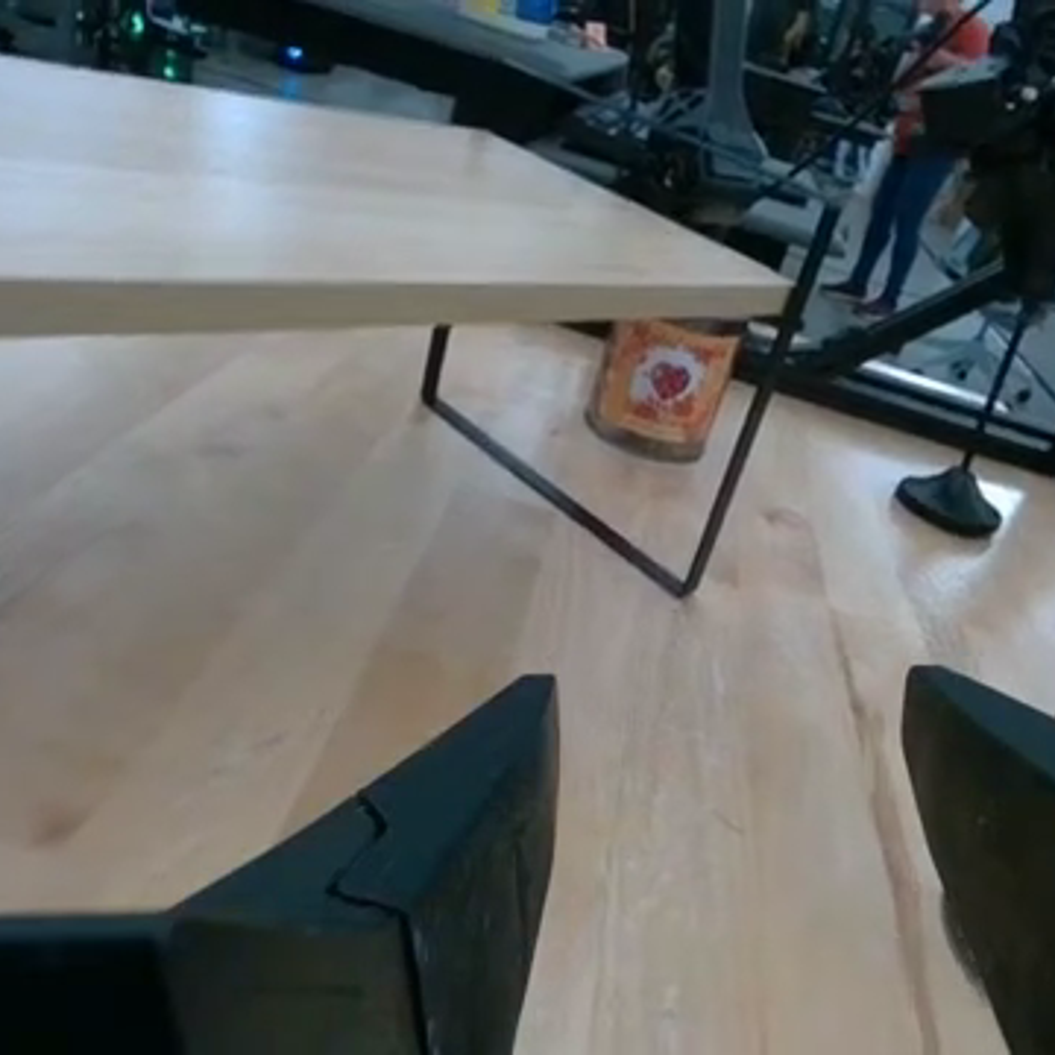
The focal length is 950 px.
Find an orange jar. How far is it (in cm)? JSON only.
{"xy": [666, 367], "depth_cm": 52.9}
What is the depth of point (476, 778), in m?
0.078
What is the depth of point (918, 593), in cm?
50.0
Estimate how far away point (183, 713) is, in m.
0.287
